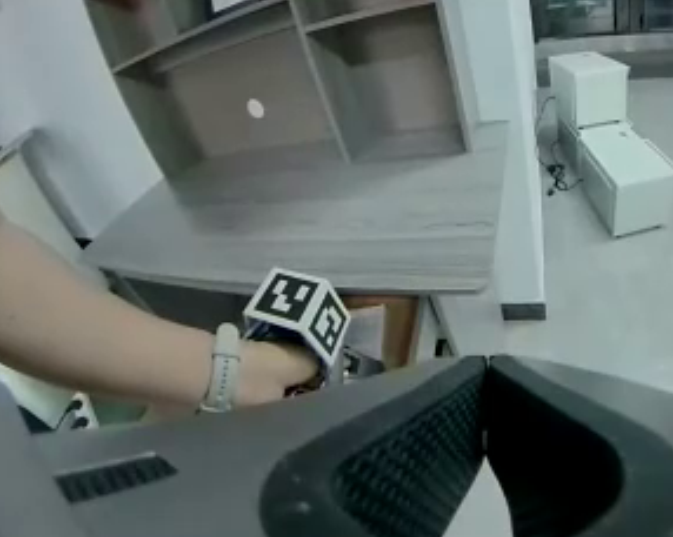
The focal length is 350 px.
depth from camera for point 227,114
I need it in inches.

38.1 in

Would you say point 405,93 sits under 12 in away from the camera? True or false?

false

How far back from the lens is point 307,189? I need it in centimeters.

71.6 cm

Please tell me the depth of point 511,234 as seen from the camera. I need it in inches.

34.2 in

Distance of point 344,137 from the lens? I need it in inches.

27.9 in

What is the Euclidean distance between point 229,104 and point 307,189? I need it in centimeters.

42.8 cm

